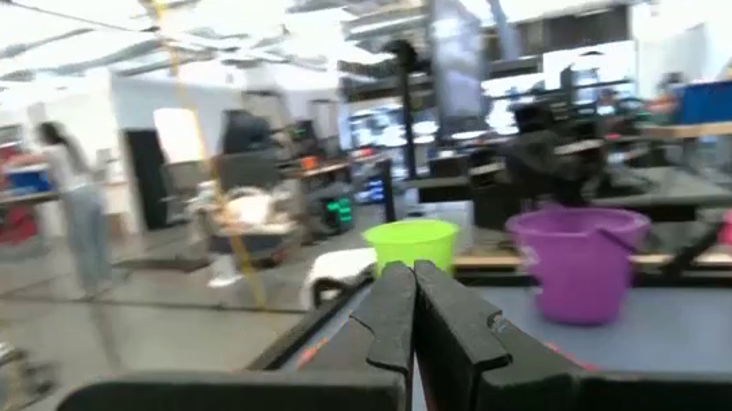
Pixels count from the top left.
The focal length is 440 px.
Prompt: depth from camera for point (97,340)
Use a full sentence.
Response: Relative to the camera, point (97,340) sits at a depth of 2.94 m.

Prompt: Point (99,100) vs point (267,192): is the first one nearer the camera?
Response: no

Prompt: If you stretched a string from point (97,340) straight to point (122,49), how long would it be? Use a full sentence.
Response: From point (97,340) to point (122,49) it is 3.86 m.

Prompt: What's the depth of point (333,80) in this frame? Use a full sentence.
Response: The range from the camera to point (333,80) is 5.87 m.

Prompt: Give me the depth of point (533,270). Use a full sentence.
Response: From where the picture was taken, point (533,270) is about 0.57 m away.

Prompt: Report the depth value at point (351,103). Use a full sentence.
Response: In this image, the depth of point (351,103) is roughly 5.83 m.

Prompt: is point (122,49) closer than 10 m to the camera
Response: yes

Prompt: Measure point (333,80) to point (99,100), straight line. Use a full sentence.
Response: Measured in 3D, the distance from point (333,80) to point (99,100) is 2.85 m.

